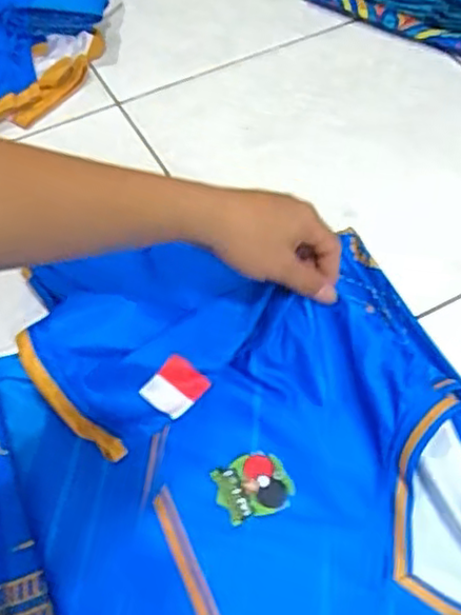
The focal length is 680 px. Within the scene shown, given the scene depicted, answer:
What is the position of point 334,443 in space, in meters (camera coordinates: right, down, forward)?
(0.078, 0.103, 0.547)

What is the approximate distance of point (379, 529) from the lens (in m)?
0.516

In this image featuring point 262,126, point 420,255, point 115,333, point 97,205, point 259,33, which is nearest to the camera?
point 97,205

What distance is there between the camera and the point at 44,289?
61.1 centimetres

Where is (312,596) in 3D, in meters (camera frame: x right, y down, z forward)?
(0.053, 0.195, 0.494)

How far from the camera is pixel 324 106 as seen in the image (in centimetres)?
78.1

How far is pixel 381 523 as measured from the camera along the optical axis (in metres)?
0.518

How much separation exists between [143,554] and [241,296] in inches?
8.44

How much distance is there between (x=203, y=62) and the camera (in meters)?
0.841

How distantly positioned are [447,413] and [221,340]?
7.10 inches

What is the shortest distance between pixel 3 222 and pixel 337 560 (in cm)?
32.7

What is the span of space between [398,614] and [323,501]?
0.273 feet

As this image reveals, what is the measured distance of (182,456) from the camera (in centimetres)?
54.2

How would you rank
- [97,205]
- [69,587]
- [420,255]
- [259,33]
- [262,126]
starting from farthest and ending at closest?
[259,33]
[262,126]
[420,255]
[69,587]
[97,205]

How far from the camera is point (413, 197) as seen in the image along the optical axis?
719 mm

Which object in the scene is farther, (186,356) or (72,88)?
(72,88)

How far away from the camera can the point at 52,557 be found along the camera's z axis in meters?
0.508

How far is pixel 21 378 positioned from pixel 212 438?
163 mm

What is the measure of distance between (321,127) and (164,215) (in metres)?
0.364

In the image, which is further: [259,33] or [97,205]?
[259,33]

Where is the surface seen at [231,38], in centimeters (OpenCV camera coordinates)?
(0.1, -35.8, 88.2)

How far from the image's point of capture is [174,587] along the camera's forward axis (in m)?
0.496

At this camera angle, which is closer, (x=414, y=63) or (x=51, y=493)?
(x=51, y=493)
